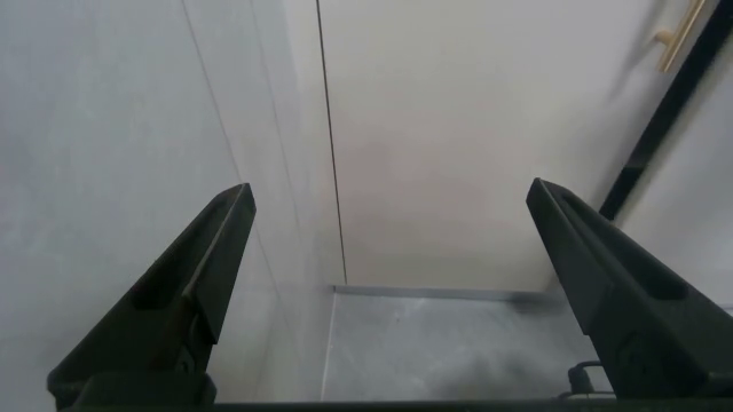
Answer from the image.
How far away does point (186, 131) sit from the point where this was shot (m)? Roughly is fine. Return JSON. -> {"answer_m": 0.19}
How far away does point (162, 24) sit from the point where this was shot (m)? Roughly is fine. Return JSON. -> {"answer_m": 0.16}
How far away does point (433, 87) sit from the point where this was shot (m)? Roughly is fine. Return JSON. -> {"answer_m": 0.43}
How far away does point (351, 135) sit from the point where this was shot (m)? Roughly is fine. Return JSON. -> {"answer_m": 0.48}
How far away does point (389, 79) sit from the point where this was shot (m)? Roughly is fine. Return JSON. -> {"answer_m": 0.42}
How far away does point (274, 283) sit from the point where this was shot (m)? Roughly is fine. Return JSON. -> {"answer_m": 0.36}
